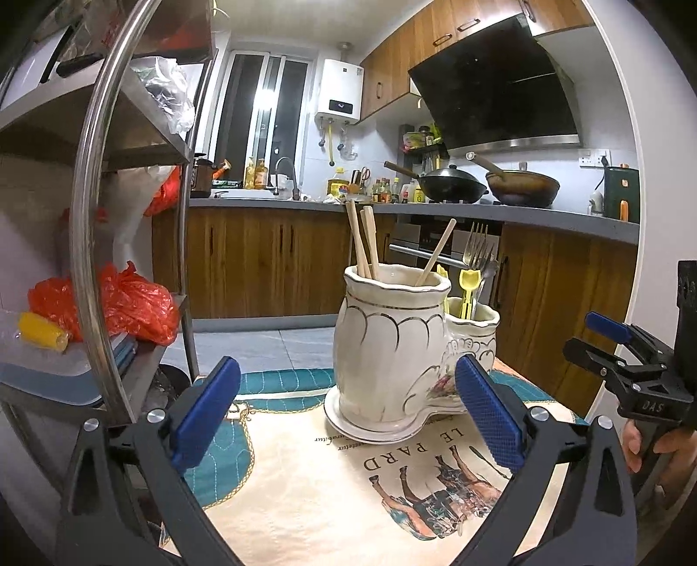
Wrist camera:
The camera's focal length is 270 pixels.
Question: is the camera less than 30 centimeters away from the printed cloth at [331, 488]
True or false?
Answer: true

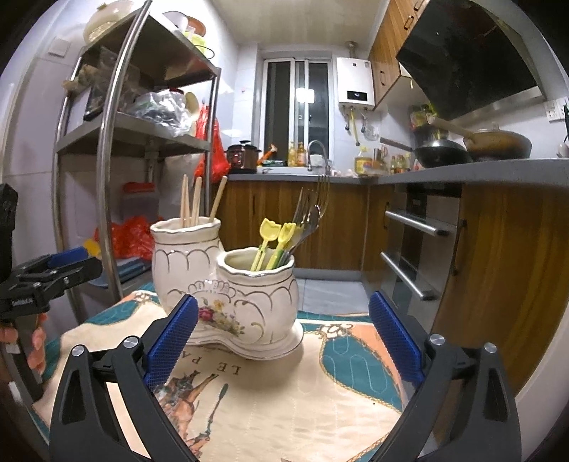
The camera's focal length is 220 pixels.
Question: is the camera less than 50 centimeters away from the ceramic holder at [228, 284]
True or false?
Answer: true

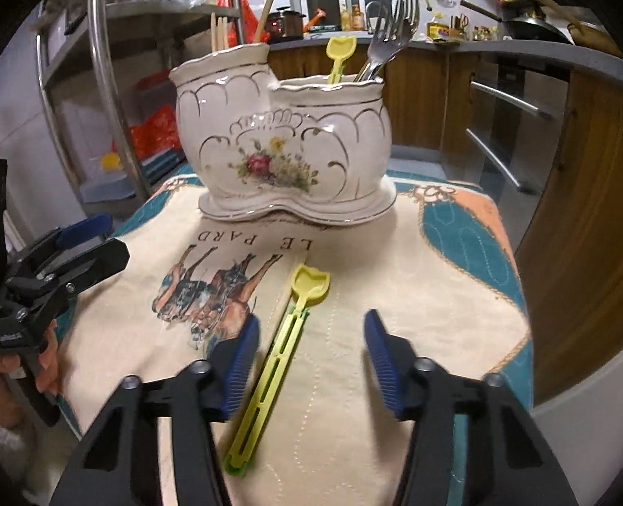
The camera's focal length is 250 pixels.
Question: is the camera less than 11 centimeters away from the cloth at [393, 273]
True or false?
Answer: false

